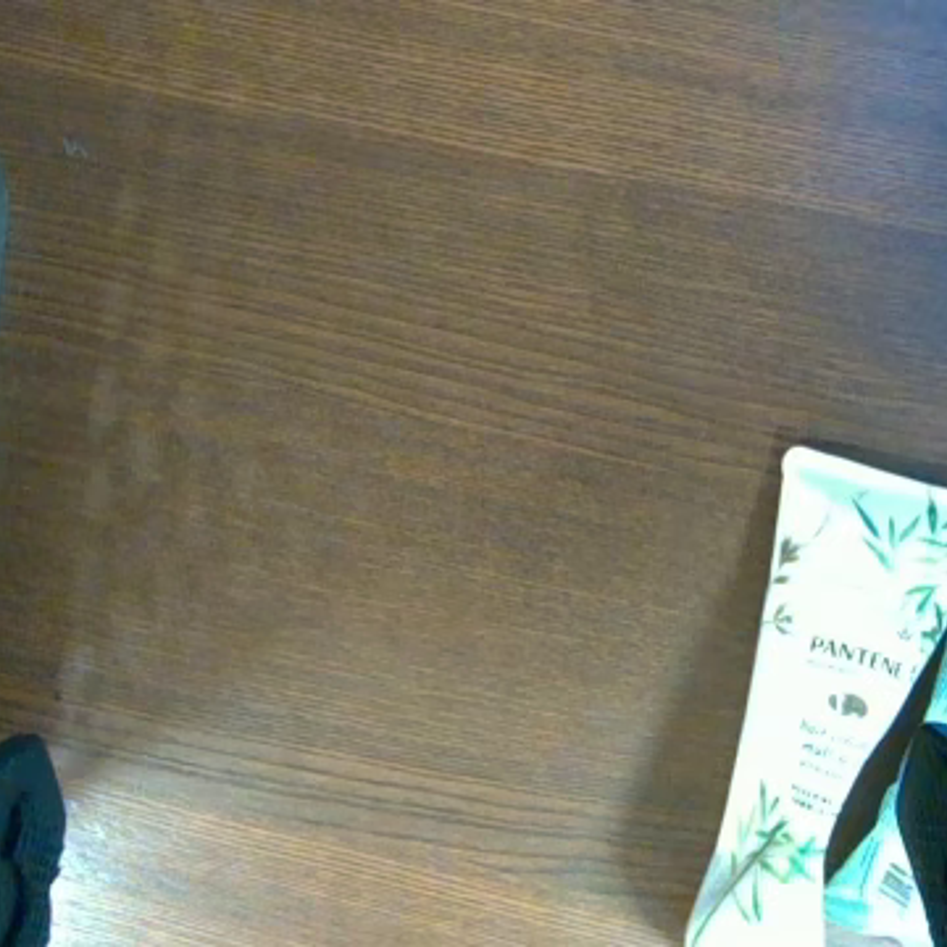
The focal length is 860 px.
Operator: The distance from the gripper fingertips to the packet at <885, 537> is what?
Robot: Around 244 millimetres
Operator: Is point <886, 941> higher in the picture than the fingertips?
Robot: No
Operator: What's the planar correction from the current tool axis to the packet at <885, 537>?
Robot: Right by 138 millimetres, down by 77 millimetres
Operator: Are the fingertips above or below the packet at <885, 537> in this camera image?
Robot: Below
